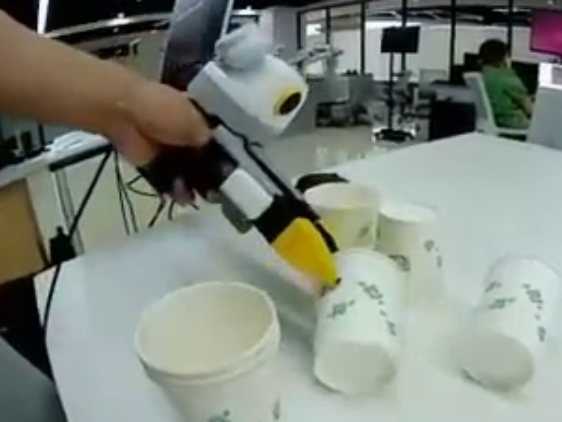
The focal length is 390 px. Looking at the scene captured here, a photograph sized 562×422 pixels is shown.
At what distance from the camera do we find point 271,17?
5483mm

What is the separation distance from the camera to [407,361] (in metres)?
0.27

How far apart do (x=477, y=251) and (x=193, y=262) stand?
333mm

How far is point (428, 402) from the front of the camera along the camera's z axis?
0.23 m

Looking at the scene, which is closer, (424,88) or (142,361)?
(142,361)

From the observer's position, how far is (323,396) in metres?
0.24

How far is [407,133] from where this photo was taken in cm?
428.0

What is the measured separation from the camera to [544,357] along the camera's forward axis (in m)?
0.24

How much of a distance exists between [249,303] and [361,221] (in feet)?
0.53

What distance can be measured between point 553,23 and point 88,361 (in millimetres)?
3130

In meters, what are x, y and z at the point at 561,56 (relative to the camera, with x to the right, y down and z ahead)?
(2.014, -1.248, 2.264)

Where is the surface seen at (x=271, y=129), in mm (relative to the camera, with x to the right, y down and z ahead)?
(-9, -64, 312)

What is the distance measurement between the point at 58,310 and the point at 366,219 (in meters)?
0.34

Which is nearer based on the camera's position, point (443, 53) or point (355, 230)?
point (355, 230)

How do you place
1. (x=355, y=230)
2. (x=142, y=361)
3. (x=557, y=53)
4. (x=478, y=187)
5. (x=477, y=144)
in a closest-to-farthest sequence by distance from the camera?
(x=142, y=361), (x=355, y=230), (x=478, y=187), (x=477, y=144), (x=557, y=53)

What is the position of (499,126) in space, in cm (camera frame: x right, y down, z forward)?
(123.5, -52.4, 200.1)

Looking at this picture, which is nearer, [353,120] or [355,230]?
[355,230]

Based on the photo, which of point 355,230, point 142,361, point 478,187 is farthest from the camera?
point 478,187

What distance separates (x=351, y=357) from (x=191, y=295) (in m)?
0.10

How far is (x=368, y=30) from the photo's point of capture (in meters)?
5.29

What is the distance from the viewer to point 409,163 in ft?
2.57

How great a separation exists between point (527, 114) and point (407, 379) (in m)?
2.24

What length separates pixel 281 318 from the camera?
0.34 metres
